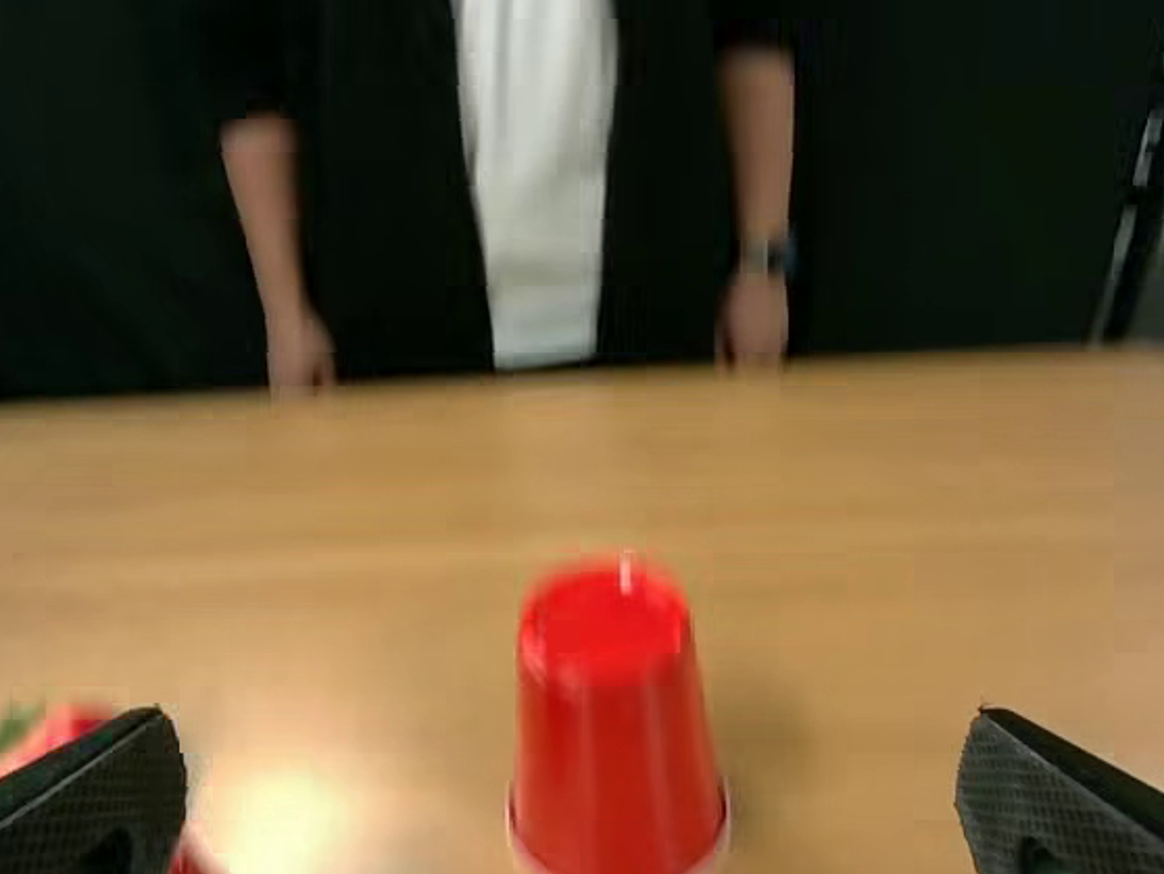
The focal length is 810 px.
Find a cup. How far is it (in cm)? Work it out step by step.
Location: (618, 802)
Edge pixels: (517, 756), (703, 718)
Apparent span = sqrt((703 - 517)**2 + (756 - 718)**2) = 190 px
Actual span ~ 7.3 cm
Distance from the camera = focal length * actual span / apparent span = 810 * 7.3 / 190 = 31.1 cm
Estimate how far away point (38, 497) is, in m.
0.61
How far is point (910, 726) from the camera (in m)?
0.38
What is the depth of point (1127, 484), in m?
0.52
